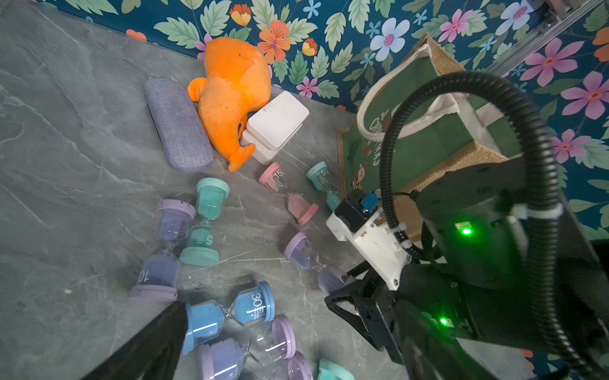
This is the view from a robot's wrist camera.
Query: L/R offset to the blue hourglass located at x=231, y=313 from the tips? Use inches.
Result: left: 2.8 in
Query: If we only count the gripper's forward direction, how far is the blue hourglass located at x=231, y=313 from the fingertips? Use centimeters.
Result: 9.7 cm
